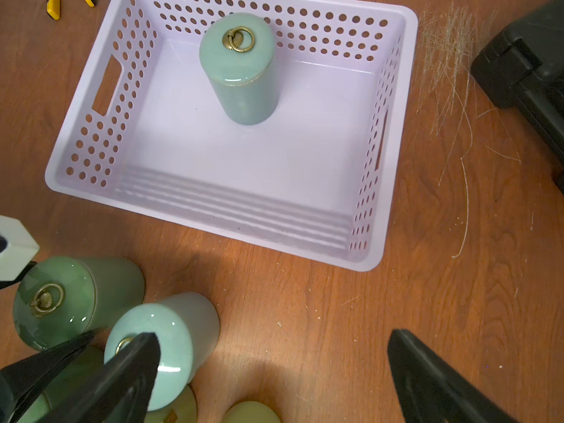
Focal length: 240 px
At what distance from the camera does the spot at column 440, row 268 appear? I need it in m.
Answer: 0.283 m
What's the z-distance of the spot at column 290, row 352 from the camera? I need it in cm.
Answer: 27.7 cm
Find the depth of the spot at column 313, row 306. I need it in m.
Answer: 0.284 m
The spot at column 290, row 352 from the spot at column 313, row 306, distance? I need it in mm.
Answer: 54 mm
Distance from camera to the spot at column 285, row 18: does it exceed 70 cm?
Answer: no
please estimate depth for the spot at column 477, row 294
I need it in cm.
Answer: 27.7 cm
